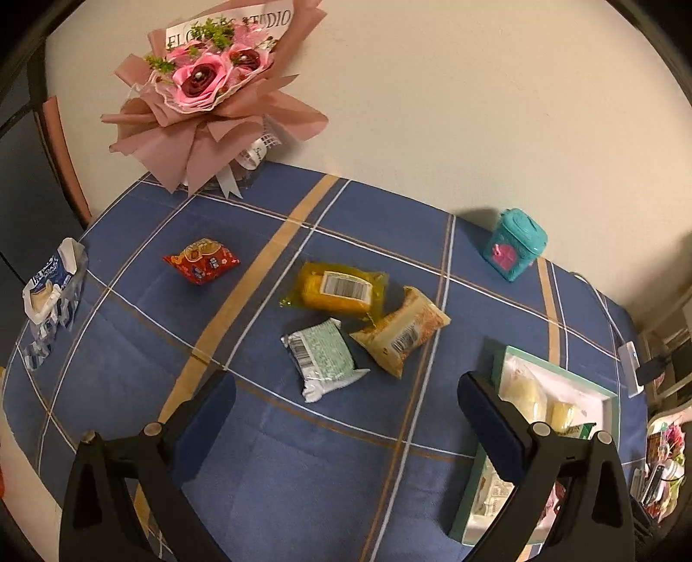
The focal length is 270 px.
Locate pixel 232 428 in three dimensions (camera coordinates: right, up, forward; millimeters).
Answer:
(-107, -126, 217)

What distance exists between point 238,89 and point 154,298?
27.7 cm

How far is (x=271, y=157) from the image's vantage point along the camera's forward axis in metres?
0.461

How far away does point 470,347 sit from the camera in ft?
0.968

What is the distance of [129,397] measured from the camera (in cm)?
20.7

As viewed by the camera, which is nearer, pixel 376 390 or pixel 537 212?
pixel 376 390

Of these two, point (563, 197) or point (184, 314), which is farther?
point (563, 197)

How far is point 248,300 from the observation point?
0.969 ft

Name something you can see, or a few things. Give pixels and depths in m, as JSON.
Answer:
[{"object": "yellow packet", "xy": [337, 288], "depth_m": 0.263}, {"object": "tan packet", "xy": [402, 331], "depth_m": 0.256}, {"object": "blue plaid cloth", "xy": [328, 467], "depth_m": 0.210}, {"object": "red packet", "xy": [201, 260], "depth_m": 0.274}, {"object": "pale green packet", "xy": [322, 357], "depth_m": 0.244}]

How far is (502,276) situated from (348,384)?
299 millimetres

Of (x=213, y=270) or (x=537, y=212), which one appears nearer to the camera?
(x=213, y=270)

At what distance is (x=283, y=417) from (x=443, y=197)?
1.376 ft

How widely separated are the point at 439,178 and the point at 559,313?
1.028 feet

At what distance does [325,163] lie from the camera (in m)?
0.444

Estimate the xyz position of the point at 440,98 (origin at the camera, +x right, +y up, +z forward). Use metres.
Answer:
(0.143, 0.298, 0.298)

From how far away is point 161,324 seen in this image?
0.262 metres

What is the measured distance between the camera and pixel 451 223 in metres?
0.423

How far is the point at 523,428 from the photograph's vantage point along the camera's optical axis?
0.208ft
